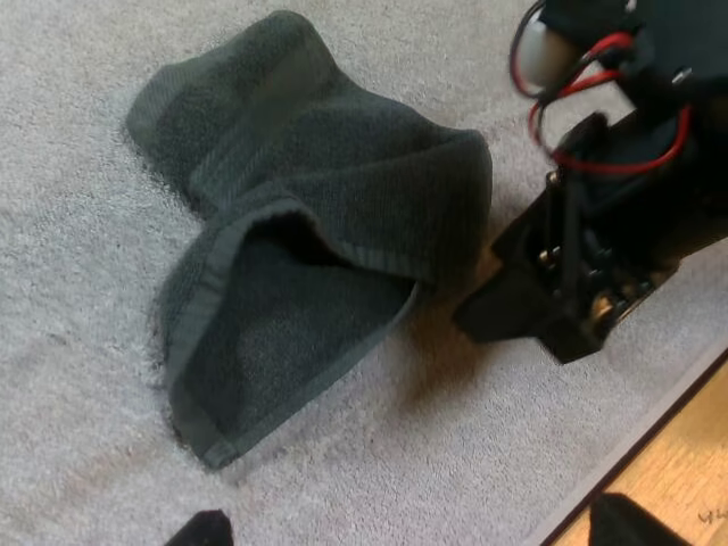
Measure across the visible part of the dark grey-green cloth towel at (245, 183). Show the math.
Physical size ≈ 17.9 cm
Endpoints: (156, 75), (377, 342)
Size in the image = √((377 - 156)² + (342 - 75)²) = 347 px
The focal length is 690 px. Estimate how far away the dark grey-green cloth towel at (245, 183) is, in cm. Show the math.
Depth = focal length · physical size / size in the image = 690 · 17.9 / 347 = 35.6 cm
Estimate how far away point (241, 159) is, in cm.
35.7
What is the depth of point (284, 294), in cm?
34.1
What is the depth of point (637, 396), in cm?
39.0
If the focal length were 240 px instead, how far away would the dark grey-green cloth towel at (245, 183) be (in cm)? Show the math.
Depth = focal length · physical size / size in the image = 240 · 17.9 / 347 = 12.4 cm
